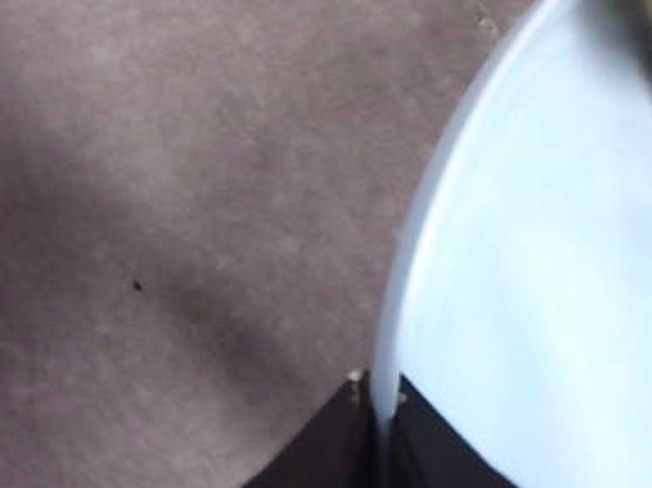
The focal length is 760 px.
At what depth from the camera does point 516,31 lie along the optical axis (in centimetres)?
14.2

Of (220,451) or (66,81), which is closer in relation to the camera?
(220,451)

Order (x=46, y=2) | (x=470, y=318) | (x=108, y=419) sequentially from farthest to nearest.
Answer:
1. (x=46, y=2)
2. (x=108, y=419)
3. (x=470, y=318)

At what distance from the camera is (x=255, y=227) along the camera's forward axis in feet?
1.098

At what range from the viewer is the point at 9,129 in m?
0.323

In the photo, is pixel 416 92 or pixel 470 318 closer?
pixel 470 318

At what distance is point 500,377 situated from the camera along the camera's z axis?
144 millimetres

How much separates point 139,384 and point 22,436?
0.141ft

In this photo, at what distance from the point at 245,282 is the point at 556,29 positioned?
0.673 ft

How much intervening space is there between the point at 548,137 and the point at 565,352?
4.3cm

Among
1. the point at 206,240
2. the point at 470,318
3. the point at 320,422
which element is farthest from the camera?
the point at 206,240

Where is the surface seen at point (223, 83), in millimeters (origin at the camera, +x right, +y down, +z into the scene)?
(-47, -74, 357)

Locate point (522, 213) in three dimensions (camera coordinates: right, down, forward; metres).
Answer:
(0.038, -0.006, 0.145)

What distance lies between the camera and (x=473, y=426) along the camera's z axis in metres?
0.141

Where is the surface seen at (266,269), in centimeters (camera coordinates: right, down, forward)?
(-2.5, 1.1, 32.9)

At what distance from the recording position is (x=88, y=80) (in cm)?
34.0

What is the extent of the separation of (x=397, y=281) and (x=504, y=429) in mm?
39

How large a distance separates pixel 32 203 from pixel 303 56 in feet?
0.468

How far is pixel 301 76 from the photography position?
1.215 feet

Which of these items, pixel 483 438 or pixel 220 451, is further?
pixel 220 451

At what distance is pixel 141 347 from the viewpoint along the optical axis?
1.000ft

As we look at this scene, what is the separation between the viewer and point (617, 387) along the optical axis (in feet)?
0.513

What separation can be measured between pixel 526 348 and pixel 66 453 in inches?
7.86
